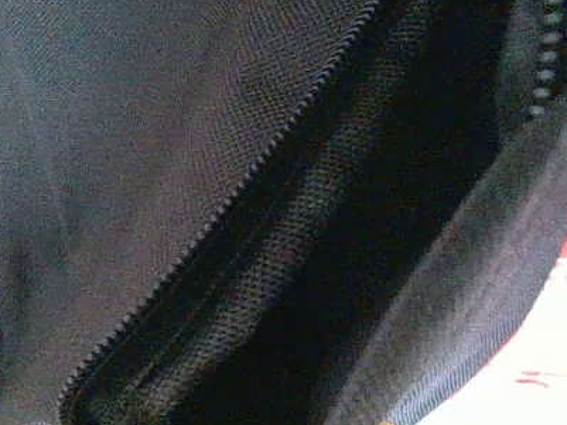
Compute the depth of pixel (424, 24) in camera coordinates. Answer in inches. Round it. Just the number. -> 3
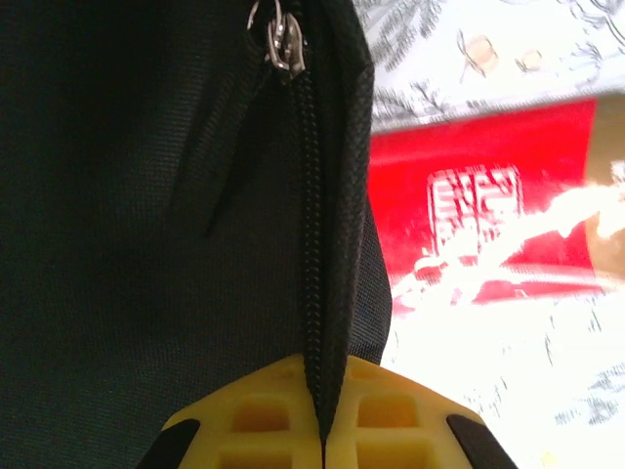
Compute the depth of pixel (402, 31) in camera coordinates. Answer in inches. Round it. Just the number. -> 6
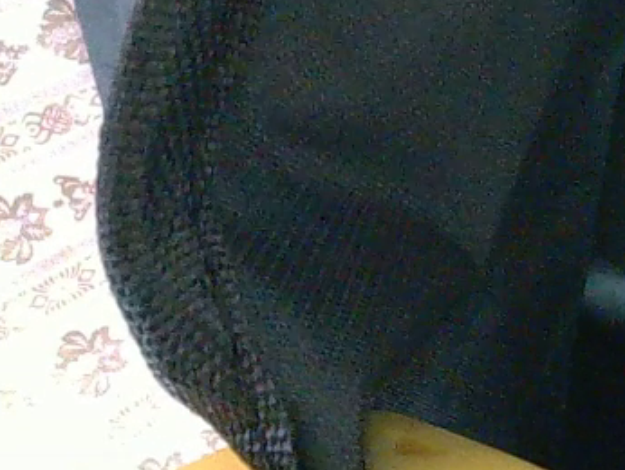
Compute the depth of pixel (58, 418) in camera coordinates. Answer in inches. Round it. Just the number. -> 26
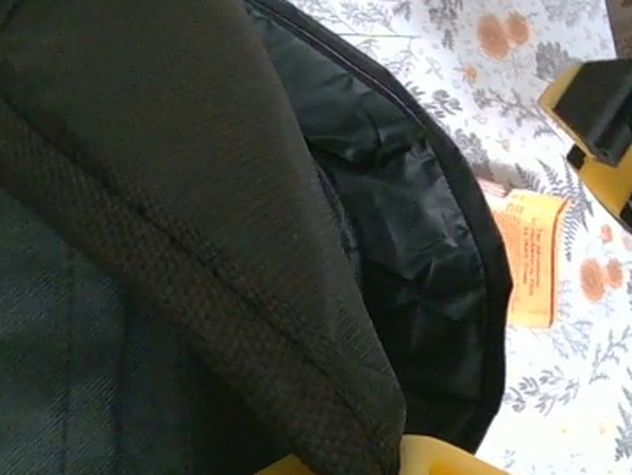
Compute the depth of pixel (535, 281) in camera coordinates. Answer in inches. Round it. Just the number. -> 21
